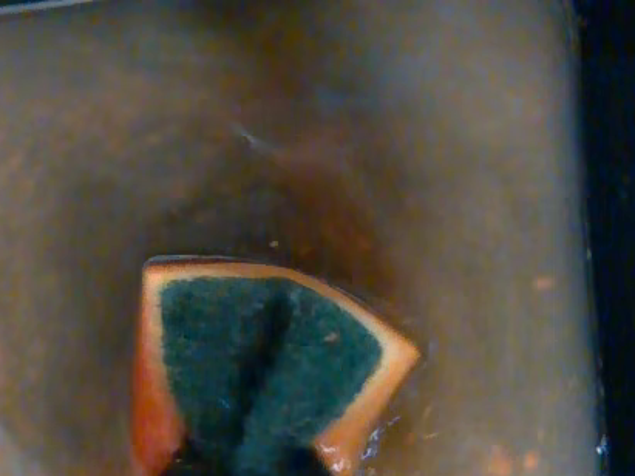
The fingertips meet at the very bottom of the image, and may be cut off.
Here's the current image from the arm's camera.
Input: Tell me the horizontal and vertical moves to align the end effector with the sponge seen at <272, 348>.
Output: 0.005 metres right, 0.025 metres up.
